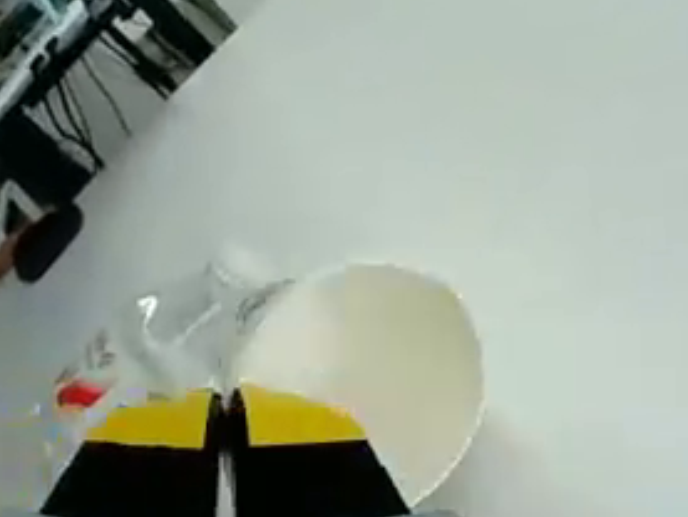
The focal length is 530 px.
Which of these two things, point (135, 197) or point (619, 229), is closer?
point (619, 229)

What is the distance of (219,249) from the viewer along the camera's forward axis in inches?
12.39

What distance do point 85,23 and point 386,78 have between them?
0.32m

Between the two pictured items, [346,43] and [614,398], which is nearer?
[614,398]

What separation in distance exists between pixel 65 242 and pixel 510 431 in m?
0.46

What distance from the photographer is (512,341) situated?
0.581 feet

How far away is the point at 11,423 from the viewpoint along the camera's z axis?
1.075 ft

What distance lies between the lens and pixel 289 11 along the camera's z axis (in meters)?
0.49

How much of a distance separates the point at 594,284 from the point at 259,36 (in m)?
0.45

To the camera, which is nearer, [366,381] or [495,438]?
[366,381]

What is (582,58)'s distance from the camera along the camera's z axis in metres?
0.22

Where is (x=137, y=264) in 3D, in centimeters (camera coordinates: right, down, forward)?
(-14.9, 0.7, 36.4)

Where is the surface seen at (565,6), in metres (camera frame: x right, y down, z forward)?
(0.130, -0.128, 0.249)

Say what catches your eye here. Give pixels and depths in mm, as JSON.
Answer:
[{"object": "cup", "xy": [386, 364], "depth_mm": 129}, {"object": "bottle", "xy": [100, 374], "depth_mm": 202}]

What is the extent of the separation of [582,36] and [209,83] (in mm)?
386

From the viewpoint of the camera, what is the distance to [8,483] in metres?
0.28

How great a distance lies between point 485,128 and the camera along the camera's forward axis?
0.794ft

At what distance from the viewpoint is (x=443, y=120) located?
10.36 inches
